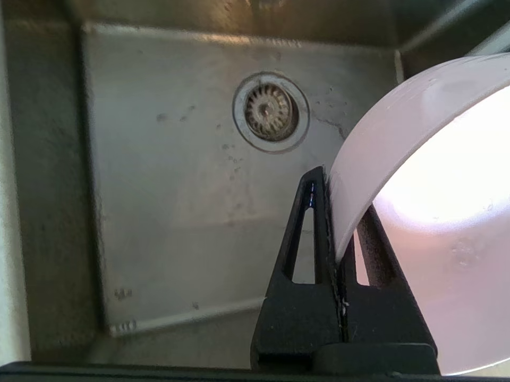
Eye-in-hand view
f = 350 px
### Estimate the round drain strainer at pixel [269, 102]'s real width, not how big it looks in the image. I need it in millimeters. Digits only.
116

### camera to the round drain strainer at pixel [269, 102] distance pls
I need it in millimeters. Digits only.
514

